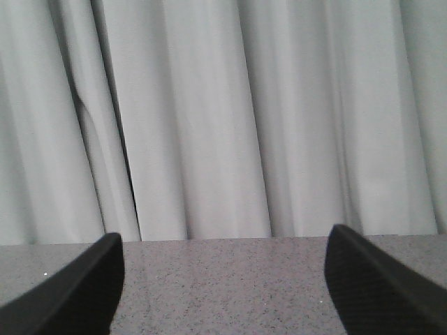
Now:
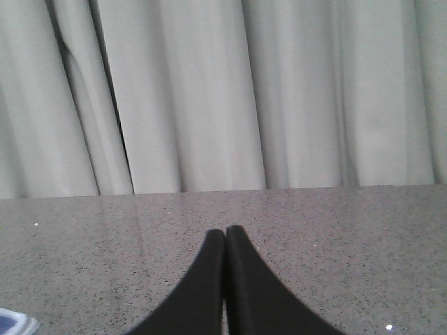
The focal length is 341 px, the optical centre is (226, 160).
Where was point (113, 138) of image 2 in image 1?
[122, 187]
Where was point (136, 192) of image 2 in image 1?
[143, 240]
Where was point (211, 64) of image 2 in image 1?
[217, 117]
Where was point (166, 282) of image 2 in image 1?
out of view
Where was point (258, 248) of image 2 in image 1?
[264, 305]
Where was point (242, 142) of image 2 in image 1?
[247, 191]
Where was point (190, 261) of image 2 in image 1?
[197, 318]
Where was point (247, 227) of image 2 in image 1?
[253, 280]
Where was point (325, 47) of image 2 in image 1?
[326, 102]
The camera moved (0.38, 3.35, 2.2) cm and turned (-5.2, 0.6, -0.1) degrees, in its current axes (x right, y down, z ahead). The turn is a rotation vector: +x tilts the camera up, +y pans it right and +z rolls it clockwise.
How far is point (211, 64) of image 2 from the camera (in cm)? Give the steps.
In image 1: (217, 117)
Lens distortion: small
Without the rotation = (217, 117) rotated by (5.2, -0.6, 0.1) degrees = (213, 85)
Disparity in y = 85 − 64 = 21 px
Pixels from centre = 85 − 160 = -75 px
Depth = (focal length × move down − pixels from centre × move ahead) ÷ disparity = (341 × 3.35 − (-75) × 2.2) ÷ 21 = (1142.35 − (-165)) ÷ 21 = 1307.35 ÷ 21 = 62.3 cm
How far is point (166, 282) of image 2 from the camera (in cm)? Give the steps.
In image 1: out of view, so can't triangulate
Depth ≈ 40.2 cm
